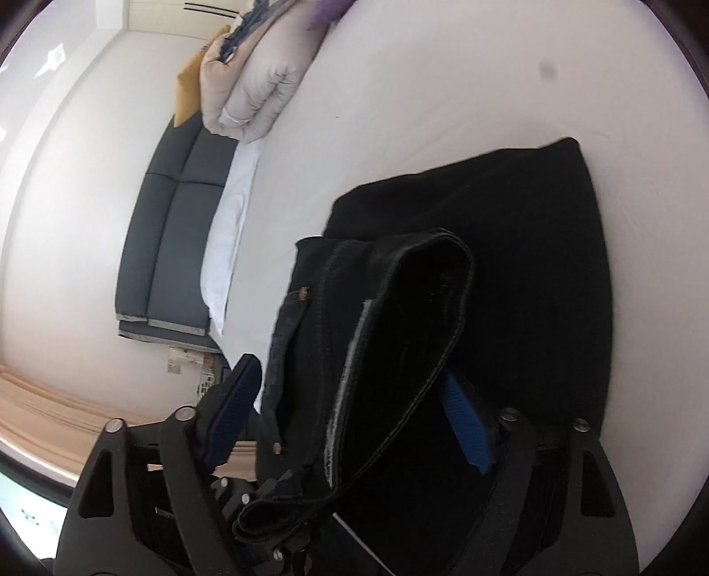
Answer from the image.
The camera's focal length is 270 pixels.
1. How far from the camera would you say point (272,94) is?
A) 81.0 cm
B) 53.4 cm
A)
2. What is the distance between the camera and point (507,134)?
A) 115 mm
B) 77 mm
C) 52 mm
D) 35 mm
A)
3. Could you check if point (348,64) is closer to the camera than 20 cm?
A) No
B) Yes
A)
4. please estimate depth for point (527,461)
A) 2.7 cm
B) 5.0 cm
B)
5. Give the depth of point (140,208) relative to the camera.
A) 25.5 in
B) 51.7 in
B)
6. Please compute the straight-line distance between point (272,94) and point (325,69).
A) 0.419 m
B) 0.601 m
A)
